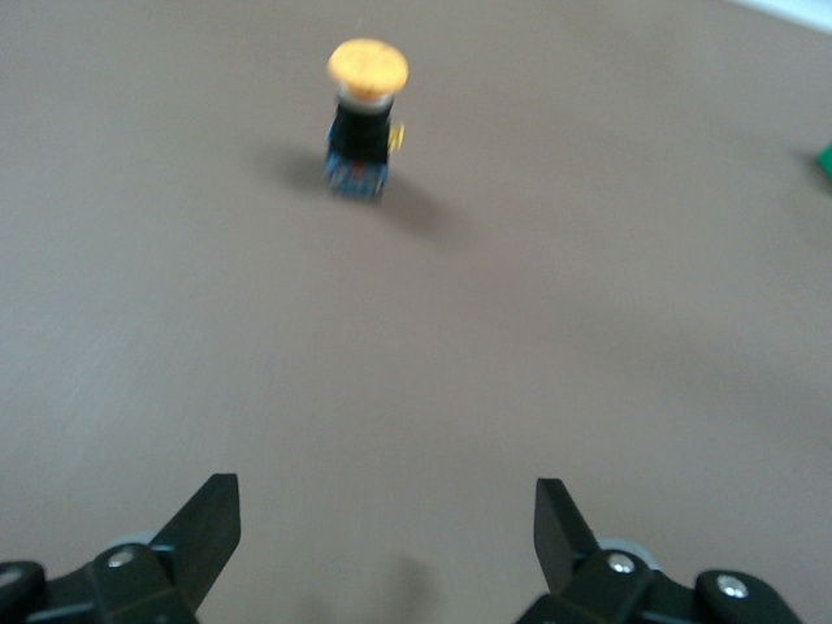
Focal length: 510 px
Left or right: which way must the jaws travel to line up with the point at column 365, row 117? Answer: Left
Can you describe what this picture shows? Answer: A blurry view past two black gripper fingers shows a small upright object with a round yellow-orange top, a black middle and a blue base on a plain greyish-brown surface, with a bit of something green at the right edge.
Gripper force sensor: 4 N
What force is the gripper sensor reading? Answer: 4 N
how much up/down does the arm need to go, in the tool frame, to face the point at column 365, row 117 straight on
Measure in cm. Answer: Up by 15.6 cm
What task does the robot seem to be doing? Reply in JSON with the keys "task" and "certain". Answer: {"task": "possibly approaching the small upright object with an open gripper", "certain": false}
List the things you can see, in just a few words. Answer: Gripper fingers, yellow-topped object, green item, greyish-brown surface
